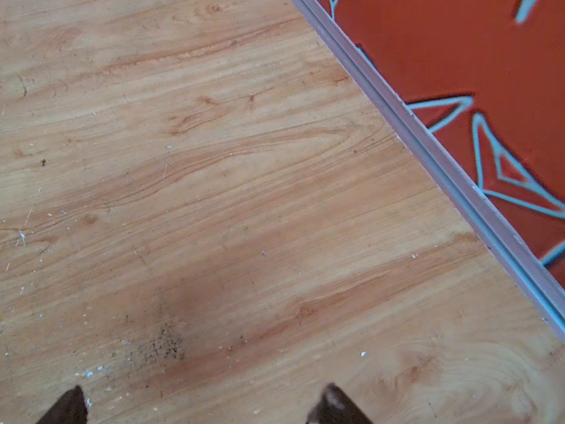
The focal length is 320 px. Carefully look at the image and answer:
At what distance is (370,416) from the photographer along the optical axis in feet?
0.659

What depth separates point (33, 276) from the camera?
0.178 meters

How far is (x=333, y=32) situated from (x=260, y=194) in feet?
0.941

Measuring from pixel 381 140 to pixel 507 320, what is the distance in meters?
0.148

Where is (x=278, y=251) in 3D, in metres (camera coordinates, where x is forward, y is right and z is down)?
(0.232, -0.005, 0.026)

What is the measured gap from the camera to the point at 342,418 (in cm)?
8.5

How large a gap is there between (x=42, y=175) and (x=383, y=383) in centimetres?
26.8

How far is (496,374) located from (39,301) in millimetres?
288

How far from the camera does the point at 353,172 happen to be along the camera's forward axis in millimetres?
281

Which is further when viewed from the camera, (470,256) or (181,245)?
(470,256)

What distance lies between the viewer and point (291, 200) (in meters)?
0.255

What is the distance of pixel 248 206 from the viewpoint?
0.796ft

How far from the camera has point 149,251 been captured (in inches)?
8.14

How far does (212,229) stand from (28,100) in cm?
19.4

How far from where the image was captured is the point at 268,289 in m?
0.218

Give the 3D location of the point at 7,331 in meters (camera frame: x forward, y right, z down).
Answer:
(0.160, -0.166, 0.068)

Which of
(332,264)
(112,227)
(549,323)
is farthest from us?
(549,323)

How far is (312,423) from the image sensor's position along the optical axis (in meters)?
0.190

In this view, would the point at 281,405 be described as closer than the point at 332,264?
Yes

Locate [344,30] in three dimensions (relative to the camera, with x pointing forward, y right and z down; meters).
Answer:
(0.440, 0.071, -0.212)

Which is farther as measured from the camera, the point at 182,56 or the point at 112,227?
the point at 182,56

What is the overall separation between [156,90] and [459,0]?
0.900ft

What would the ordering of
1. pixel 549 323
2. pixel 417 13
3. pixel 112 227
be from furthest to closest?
pixel 417 13 → pixel 549 323 → pixel 112 227
